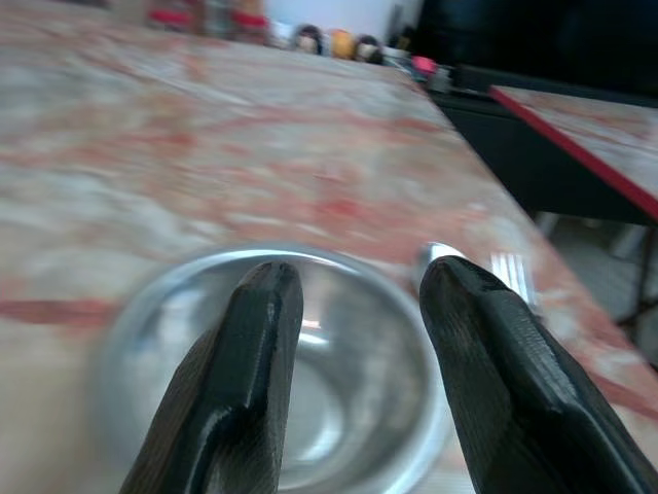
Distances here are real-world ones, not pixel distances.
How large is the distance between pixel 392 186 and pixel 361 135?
128mm

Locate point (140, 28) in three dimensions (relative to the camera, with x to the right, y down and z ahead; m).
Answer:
(-0.363, -0.417, 0.787)

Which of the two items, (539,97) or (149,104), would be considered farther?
(539,97)

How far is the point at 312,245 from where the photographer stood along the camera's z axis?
283 millimetres

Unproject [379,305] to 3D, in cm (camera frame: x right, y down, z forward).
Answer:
(2.1, 2.5, 18.8)

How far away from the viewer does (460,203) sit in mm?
375

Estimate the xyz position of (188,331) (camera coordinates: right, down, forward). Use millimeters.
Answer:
(-65, 37, 190)

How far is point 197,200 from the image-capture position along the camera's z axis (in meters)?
0.310

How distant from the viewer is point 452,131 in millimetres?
553

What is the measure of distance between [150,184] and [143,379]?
189 mm

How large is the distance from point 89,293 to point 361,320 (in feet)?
0.459

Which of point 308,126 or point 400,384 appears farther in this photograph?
point 308,126

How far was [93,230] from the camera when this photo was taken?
0.857 ft

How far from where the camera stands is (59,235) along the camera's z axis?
0.251m

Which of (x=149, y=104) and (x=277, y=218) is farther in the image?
(x=149, y=104)

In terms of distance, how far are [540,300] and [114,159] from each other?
33.9 cm

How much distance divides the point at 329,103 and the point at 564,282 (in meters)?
0.384

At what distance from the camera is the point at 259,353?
63 mm

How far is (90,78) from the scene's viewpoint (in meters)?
0.496

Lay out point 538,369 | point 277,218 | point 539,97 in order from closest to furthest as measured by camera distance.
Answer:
point 538,369
point 277,218
point 539,97

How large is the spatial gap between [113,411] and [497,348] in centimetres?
15.1

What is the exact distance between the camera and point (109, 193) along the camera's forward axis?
298 mm

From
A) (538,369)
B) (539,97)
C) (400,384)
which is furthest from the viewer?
(539,97)
